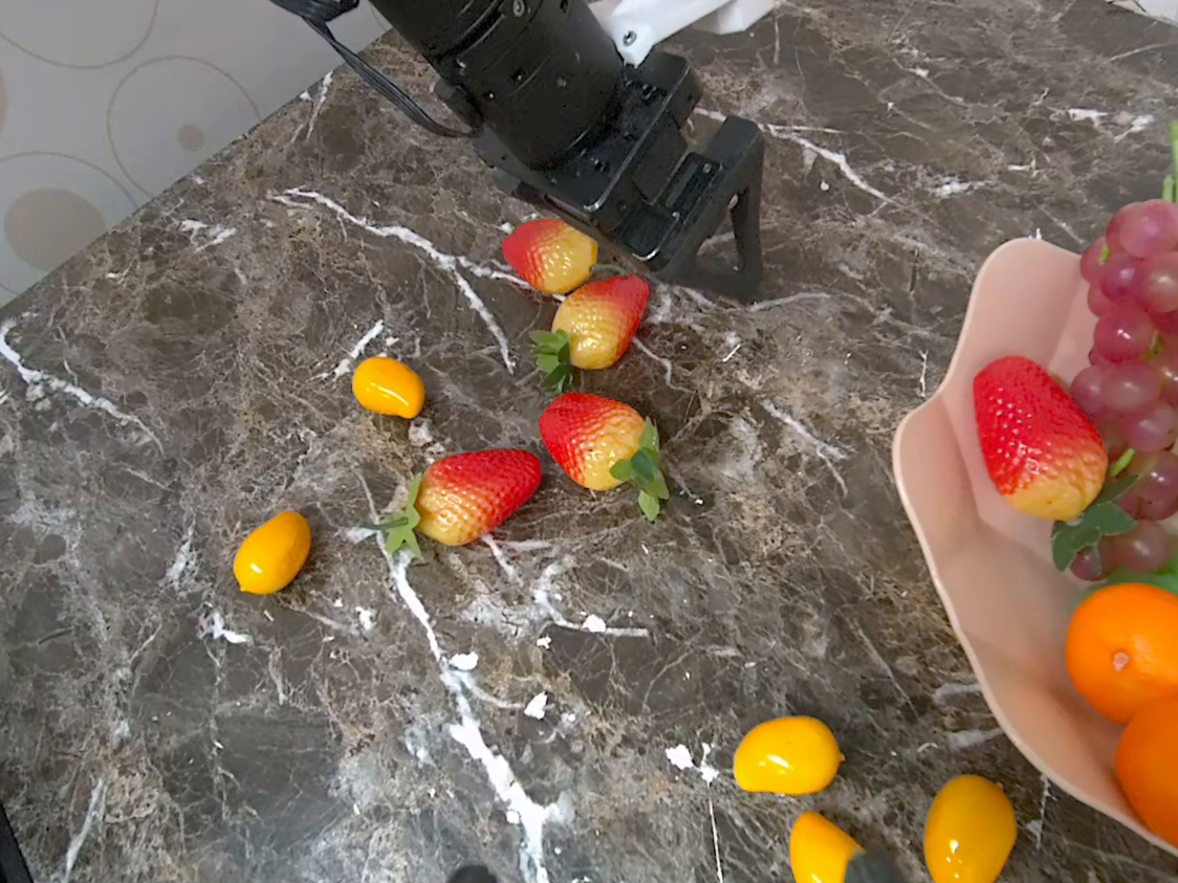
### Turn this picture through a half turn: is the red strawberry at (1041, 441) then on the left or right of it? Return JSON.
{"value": "left"}

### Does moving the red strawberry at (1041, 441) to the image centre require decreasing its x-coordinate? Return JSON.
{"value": "yes"}

